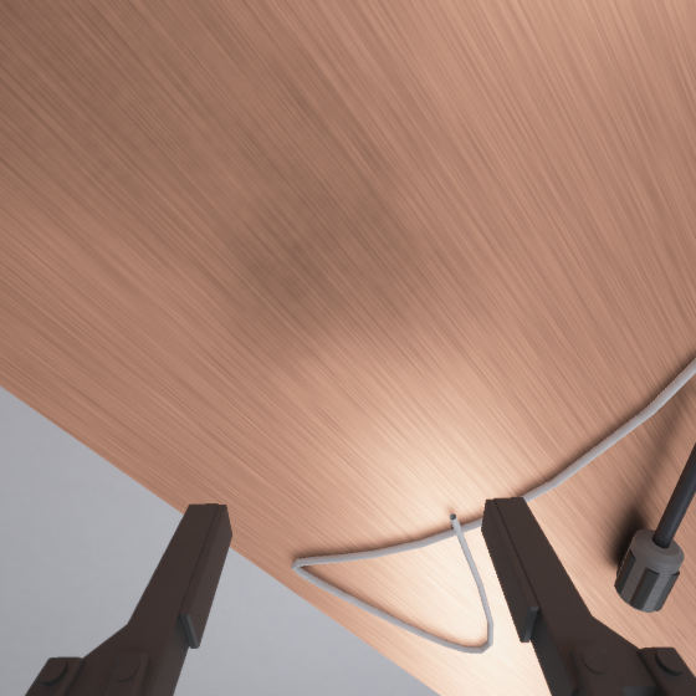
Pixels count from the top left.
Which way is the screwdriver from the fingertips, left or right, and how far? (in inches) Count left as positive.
-5.9

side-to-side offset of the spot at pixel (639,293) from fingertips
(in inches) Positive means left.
-4.4

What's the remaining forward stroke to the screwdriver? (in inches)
1.9

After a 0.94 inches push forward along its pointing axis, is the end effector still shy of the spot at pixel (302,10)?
Yes

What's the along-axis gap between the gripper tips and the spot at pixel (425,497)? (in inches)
2.5

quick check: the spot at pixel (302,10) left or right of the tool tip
left

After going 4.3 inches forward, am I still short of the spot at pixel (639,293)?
No

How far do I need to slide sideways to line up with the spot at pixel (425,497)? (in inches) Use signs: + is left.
-1.4

